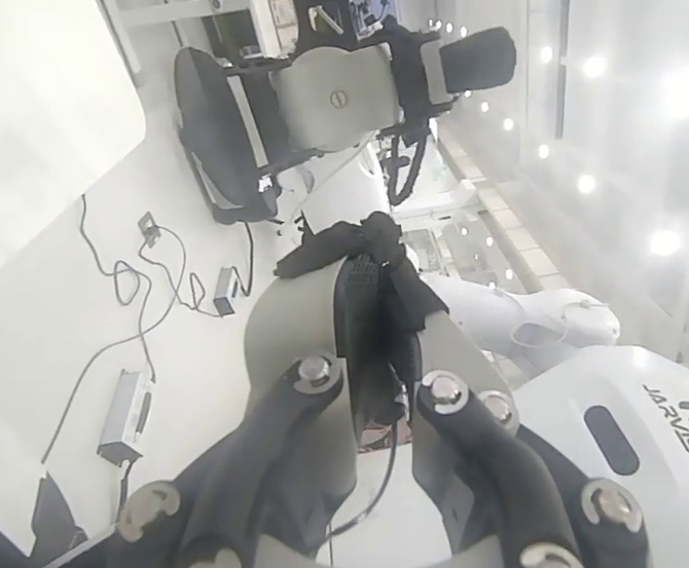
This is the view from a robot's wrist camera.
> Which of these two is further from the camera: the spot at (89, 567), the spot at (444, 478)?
The spot at (89, 567).
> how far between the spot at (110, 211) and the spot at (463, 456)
Approx. 74.1 inches.
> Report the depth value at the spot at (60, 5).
Approx. 21.6 inches.
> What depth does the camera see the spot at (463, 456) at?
Approx. 3.1 inches.
